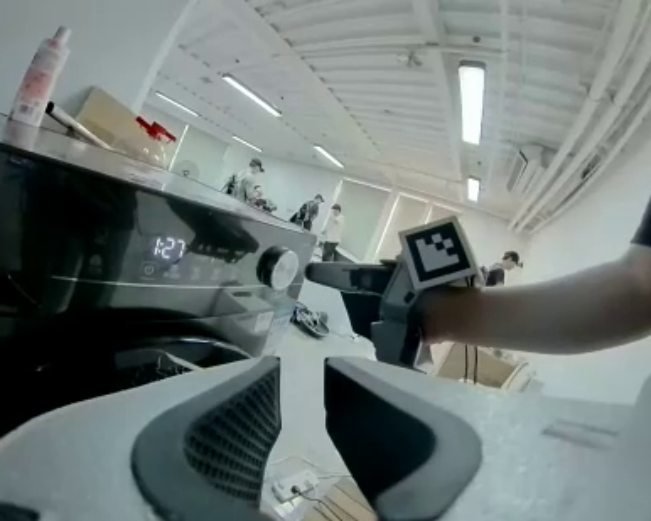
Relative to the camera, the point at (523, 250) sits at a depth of 14 feet.
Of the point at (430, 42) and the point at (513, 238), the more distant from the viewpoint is the point at (513, 238).
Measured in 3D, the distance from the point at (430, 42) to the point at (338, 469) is 9 feet.
